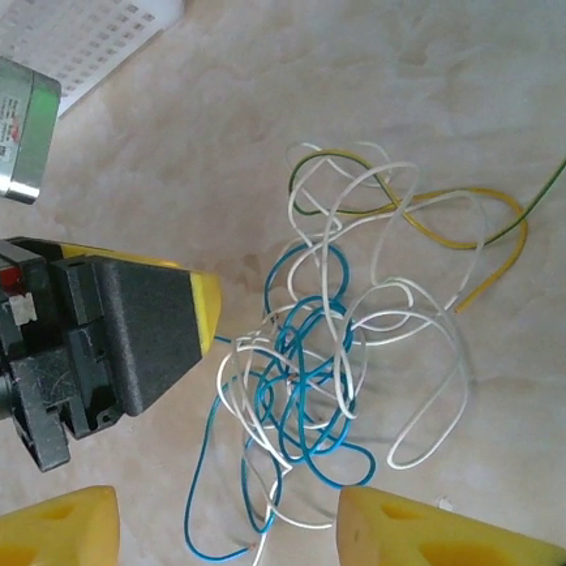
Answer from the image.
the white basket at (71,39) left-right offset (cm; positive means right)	-10
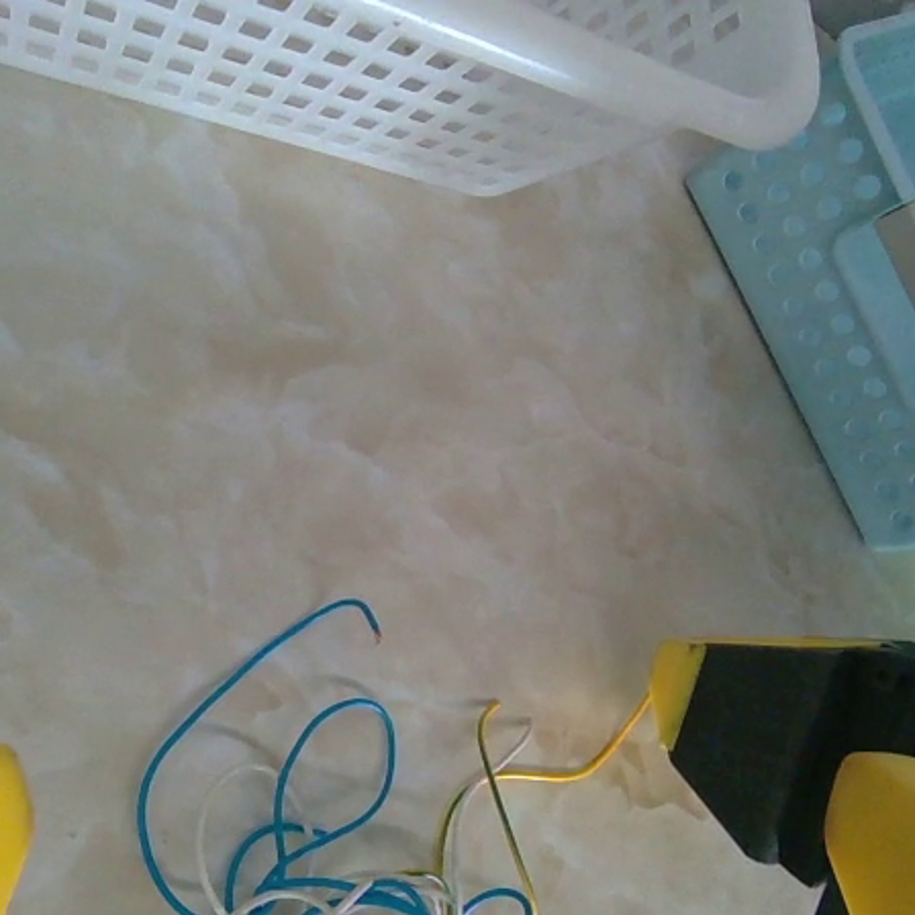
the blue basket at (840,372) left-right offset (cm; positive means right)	17
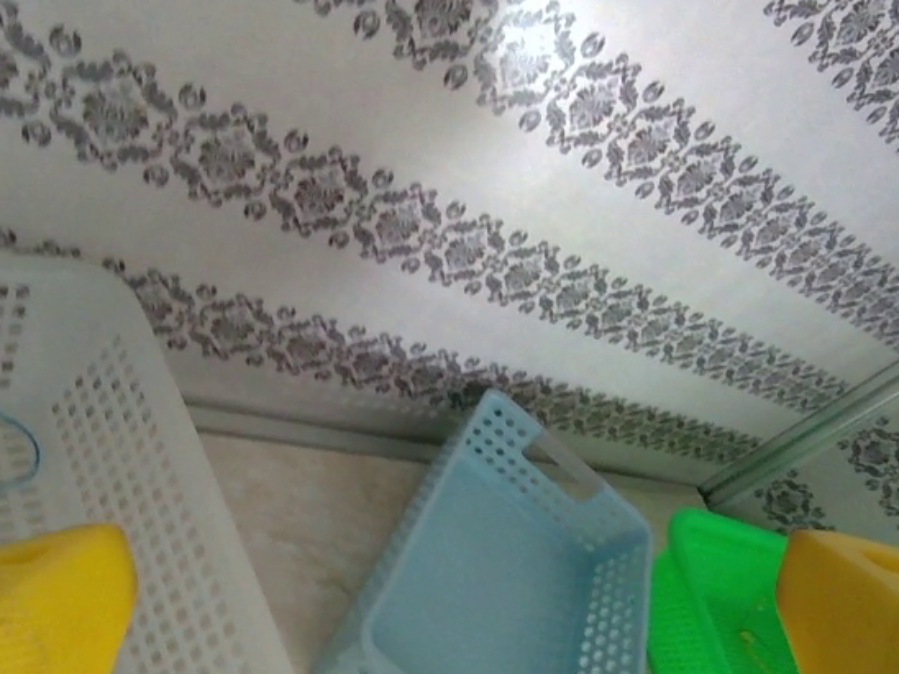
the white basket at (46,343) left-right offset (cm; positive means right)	-24
